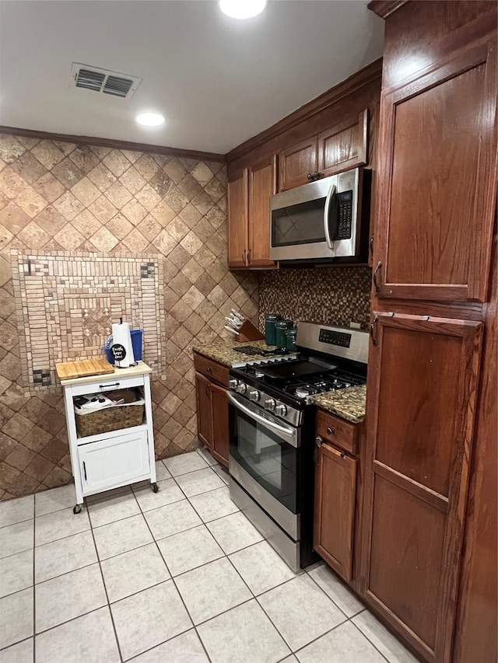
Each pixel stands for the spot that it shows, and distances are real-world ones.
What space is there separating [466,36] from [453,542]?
1546mm

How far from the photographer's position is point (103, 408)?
95.3 inches

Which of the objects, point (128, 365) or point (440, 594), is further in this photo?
point (128, 365)

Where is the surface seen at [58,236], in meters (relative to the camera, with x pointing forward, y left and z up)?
(2.55, 1.28, 0.64)

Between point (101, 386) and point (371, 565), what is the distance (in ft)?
5.84

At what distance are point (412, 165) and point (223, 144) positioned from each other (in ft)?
5.95

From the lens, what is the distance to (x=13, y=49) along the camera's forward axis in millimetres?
1521

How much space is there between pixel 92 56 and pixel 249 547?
2506 mm

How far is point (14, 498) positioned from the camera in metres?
2.61

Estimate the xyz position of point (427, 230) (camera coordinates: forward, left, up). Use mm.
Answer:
(1244, -586, 332)

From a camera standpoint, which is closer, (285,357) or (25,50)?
(25,50)

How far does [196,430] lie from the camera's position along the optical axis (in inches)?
127

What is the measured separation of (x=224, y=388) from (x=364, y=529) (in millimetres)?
1301

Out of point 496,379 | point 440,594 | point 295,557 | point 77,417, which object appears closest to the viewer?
point 496,379

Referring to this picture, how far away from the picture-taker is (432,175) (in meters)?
1.21

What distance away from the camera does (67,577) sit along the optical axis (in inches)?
76.0

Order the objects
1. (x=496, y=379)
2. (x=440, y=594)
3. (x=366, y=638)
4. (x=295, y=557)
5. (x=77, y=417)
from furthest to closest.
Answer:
1. (x=77, y=417)
2. (x=295, y=557)
3. (x=366, y=638)
4. (x=440, y=594)
5. (x=496, y=379)

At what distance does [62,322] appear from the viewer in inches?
103

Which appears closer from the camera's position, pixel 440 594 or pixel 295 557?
pixel 440 594

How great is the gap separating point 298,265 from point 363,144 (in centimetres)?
81

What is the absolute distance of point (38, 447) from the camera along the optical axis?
8.64 feet

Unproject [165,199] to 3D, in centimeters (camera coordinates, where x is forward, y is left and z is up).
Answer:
(285, 63, 100)

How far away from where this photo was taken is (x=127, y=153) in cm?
269
